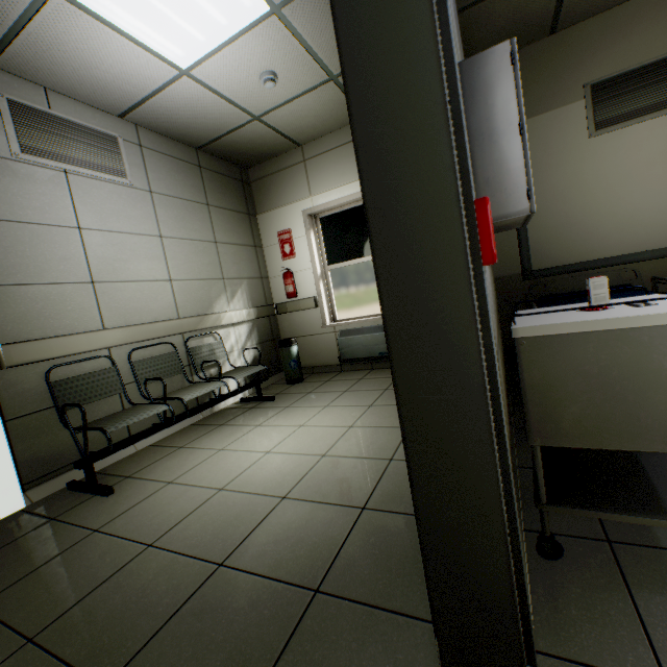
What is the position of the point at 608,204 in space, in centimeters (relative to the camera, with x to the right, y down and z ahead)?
(279, -131, 339)

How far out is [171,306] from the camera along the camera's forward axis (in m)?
3.71

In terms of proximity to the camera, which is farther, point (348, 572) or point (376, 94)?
point (348, 572)

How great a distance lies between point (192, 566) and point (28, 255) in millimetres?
2672

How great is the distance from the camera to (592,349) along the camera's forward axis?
1032mm

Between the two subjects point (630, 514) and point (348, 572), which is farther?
point (348, 572)

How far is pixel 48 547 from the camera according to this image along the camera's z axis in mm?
1867

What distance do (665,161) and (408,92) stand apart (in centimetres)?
405

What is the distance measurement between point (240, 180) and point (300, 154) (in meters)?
1.00

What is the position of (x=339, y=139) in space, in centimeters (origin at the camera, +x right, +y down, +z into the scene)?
(8, -261, 448)

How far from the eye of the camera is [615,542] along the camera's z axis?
1245 millimetres

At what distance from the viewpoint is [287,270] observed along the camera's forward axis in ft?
17.0

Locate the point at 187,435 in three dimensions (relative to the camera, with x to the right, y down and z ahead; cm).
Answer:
(-148, 103, 338)

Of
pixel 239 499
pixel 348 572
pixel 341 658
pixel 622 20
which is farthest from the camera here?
pixel 622 20

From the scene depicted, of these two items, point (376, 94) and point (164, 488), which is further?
point (164, 488)

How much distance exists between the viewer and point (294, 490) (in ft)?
6.56

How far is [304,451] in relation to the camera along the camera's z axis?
8.20 ft

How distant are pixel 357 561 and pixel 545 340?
113 cm

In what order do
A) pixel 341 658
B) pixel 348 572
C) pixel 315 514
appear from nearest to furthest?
1. pixel 341 658
2. pixel 348 572
3. pixel 315 514

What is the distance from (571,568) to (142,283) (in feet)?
12.6

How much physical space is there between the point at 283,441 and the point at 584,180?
155 inches

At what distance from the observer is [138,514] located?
204cm

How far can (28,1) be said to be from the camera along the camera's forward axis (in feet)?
7.00
